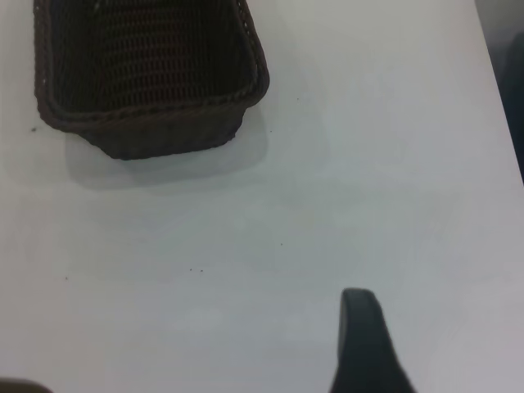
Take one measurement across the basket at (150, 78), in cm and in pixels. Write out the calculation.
True size ≈ 19.7 cm
Edges: (35, 79), (268, 79)
Apparent size = 268 − 35 = 233 px
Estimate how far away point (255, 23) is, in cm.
62.9
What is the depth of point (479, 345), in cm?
43.7
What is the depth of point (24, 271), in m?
0.444
